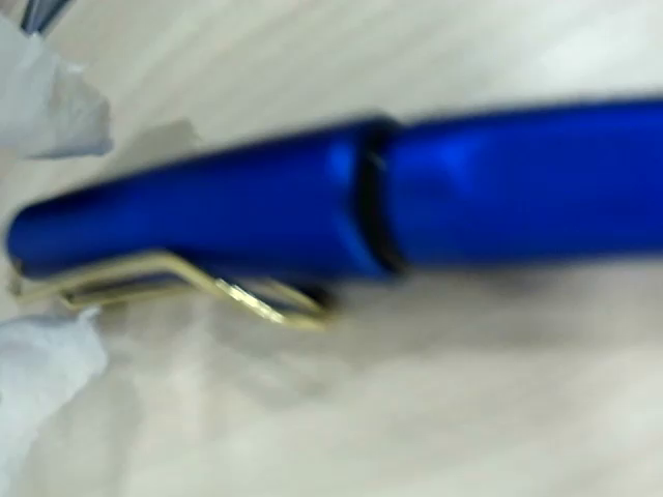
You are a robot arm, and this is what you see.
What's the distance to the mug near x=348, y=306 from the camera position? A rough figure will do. can't see any mug
Camera distance of the pen near x=342, y=202? A rough figure will do. 4 cm
